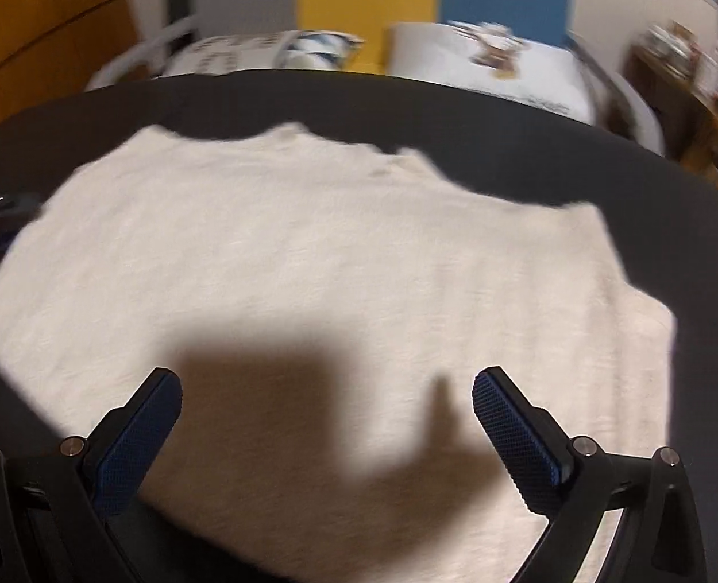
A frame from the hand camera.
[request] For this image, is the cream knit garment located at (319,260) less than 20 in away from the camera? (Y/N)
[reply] Y.
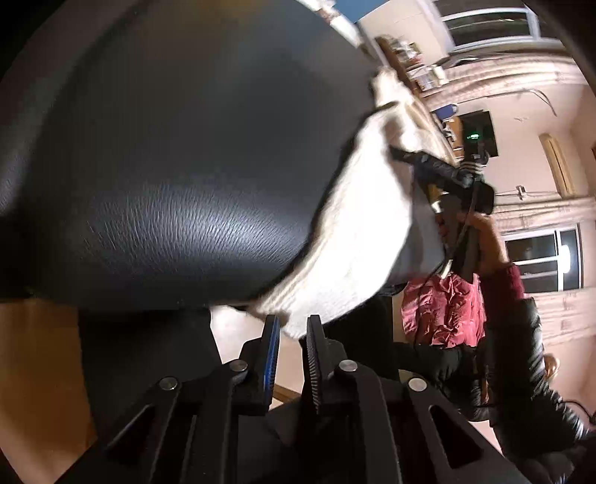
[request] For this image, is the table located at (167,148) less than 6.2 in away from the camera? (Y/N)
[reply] Y.
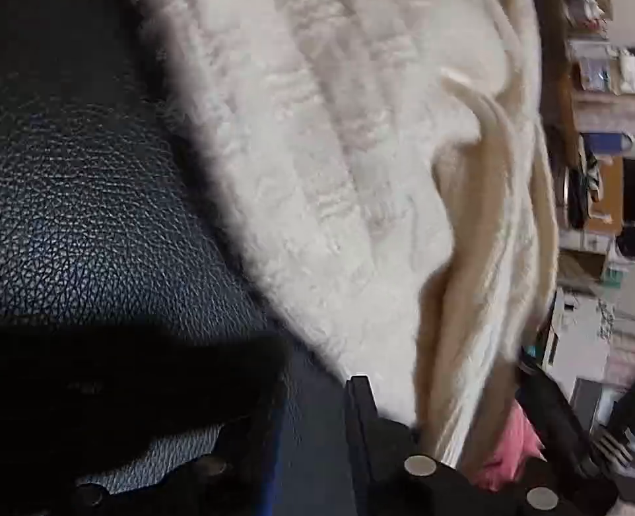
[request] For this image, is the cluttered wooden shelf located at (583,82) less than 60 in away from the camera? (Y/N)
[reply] Y.
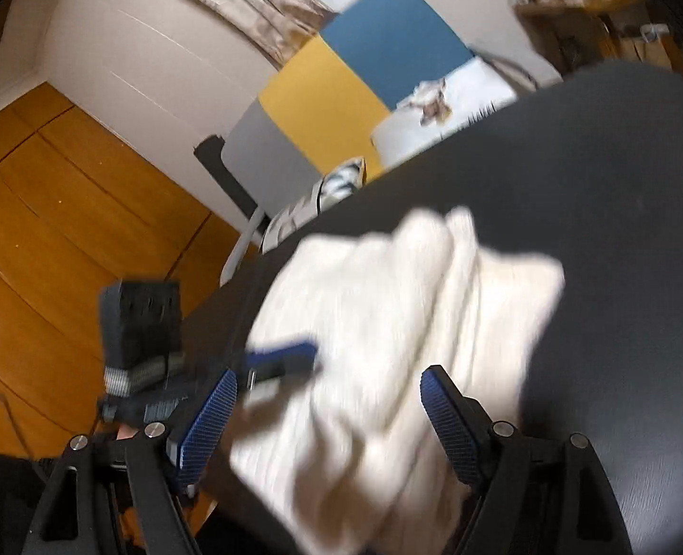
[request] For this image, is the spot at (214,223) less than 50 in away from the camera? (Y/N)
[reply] N.
